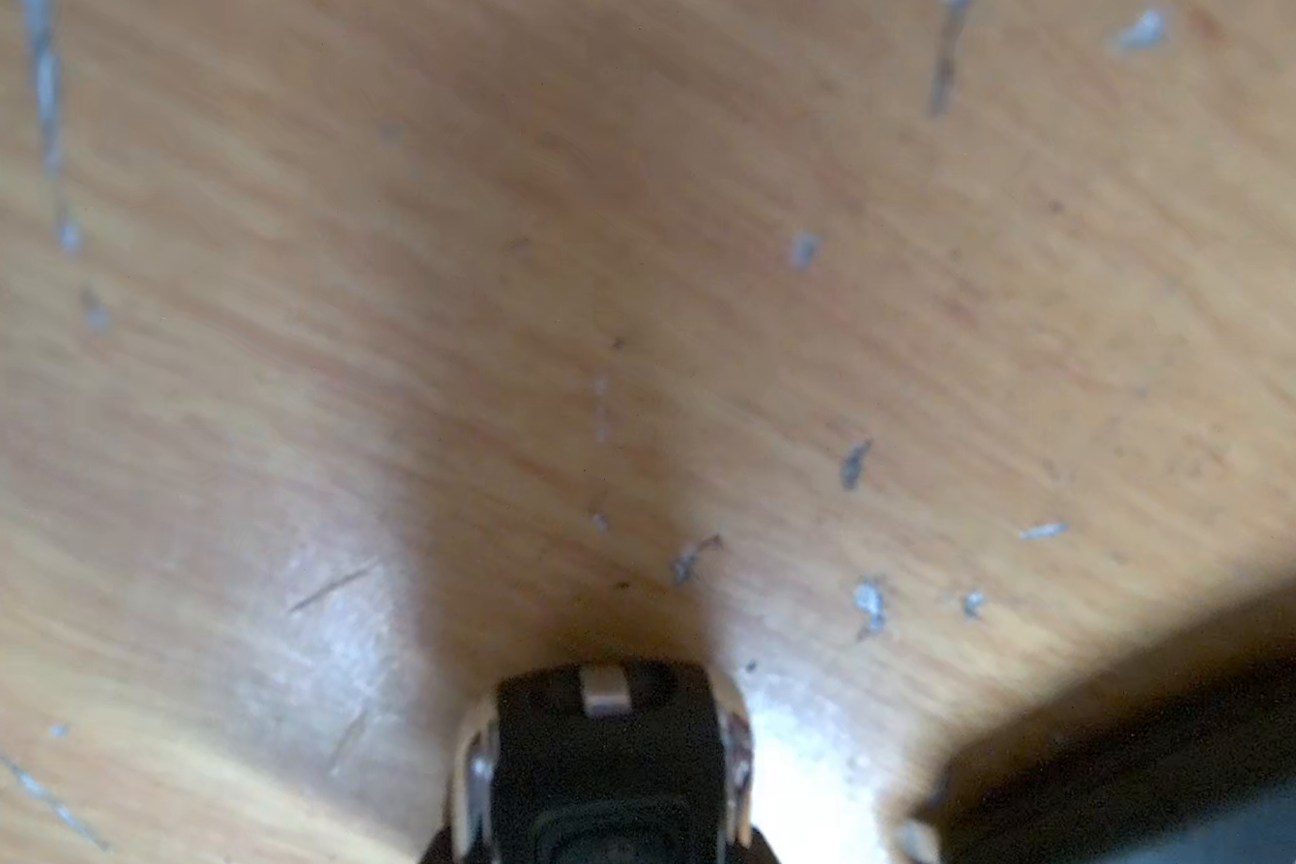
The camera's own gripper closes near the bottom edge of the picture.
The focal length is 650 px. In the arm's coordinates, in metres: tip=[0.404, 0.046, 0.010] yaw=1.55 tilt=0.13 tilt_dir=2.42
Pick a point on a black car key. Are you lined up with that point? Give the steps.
Black car key: pixel (1281, 802)
Going straight down, the gripper lands at: (586, 856)
Gap right in the image ≈ 0.086 m
Gap up in the image ≈ 0.018 m
Image right, in the arm's axes = (cos(yaw), sin(yaw)) = (cos(1.55), sin(1.55)) = (0.021, 1.000)
Image up, in the arm's axes = (-sin(yaw), cos(yaw)) = (-1.000, 0.021)
Move = gap right × image right + gap up × image up = 0.086 × (0.021, 1.000) + 0.018 × (-1.000, 0.021) = (-0.016, 0.086) m
Goal = tip + move = (0.404, 0.046) + (-0.016, 0.086) = (0.388, 0.132) m
Distance to move = √((-0.016)² + 0.086²) = 0.087 m
Lined up (within 0.02 m)? 0.087 ≥ 0.02, so no
